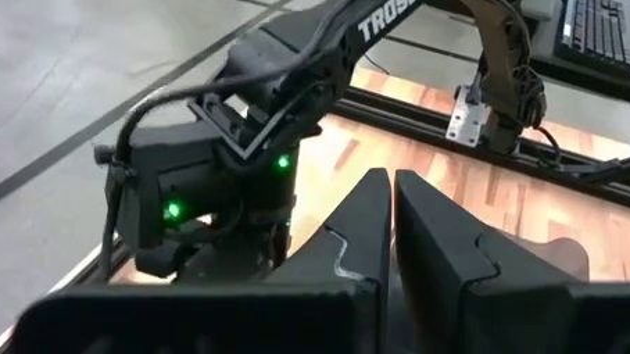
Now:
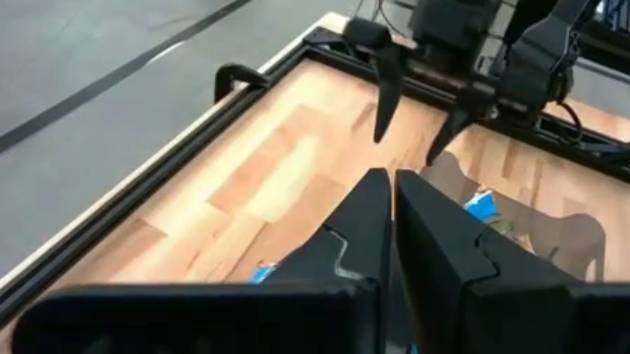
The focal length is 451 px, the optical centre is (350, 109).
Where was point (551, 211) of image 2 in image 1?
[536, 236]
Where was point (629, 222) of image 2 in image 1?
[613, 240]
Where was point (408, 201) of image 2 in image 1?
on the gripper
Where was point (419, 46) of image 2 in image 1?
moved
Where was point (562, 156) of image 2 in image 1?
[543, 179]
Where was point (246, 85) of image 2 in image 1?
hidden
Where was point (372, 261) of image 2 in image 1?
on the gripper
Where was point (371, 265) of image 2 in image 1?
on the gripper
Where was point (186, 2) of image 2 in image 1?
[166, 46]
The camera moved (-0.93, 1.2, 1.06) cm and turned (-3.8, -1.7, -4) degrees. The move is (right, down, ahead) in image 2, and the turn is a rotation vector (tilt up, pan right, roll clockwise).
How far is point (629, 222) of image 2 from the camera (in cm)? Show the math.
Match in image 1: (613, 240)
Lens distortion: small
Corrected for the turn = (613, 240) rotated by (3.8, 1.7, 4) degrees = (617, 228)
Parallax in x = 617 - 629 = -12 px
Pixels from centre = 617 - 350 = 267 px
Depth = (focal length · move right - pixels from centre · move ahead) / parallax = (451 · (-0.93) - 267 · 1.06) / (-12) = (-419.43 - 283.02) / (-12) = -702.45 / (-12) = 58.5 cm
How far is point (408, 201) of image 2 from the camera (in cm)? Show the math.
Match in image 1: it moves with the camera, so can't triangulate
Depth by eye ≈ 8.7 cm
